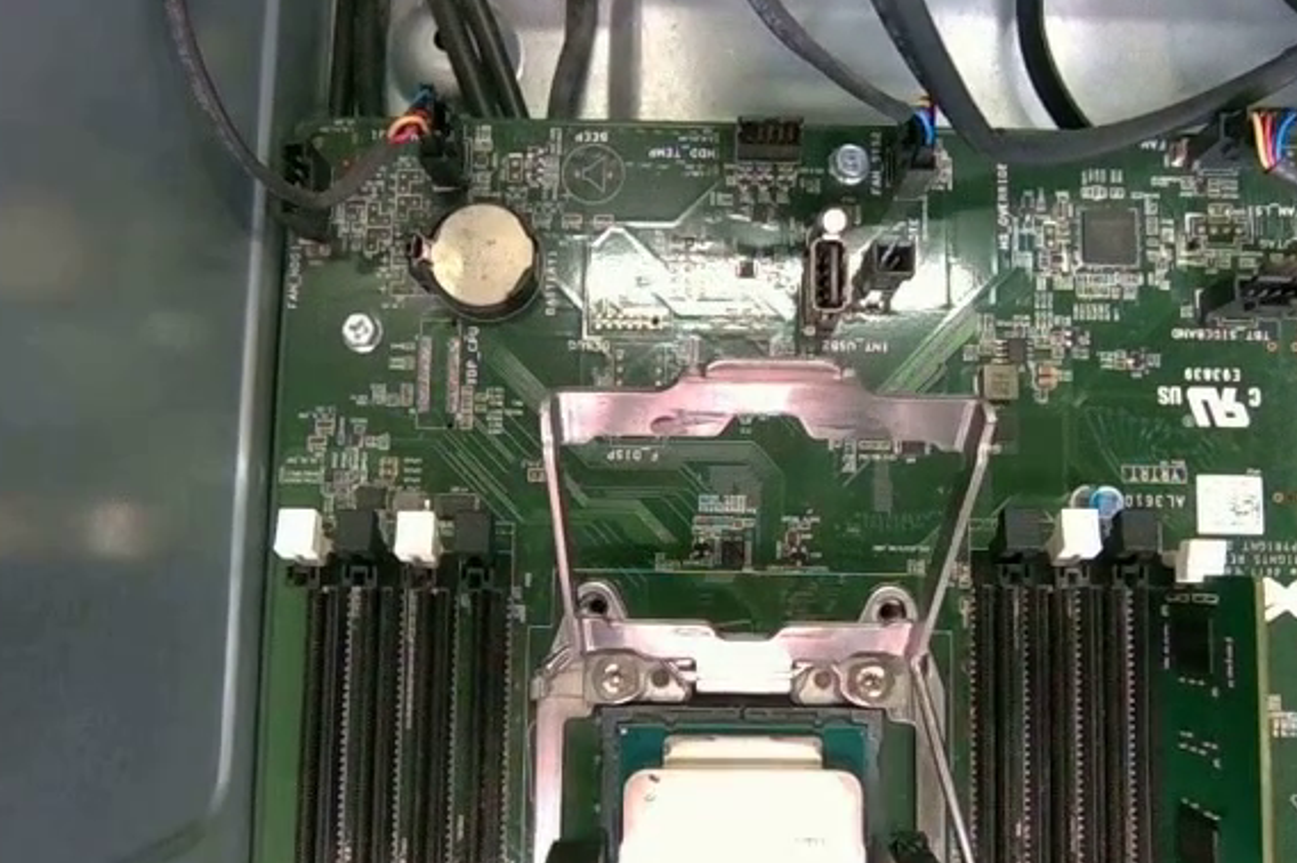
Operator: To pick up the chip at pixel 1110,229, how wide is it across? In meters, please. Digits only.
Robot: 0.011
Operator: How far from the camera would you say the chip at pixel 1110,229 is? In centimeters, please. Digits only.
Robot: 17.8
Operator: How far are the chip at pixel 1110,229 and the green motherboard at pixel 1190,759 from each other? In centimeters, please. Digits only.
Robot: 10.1
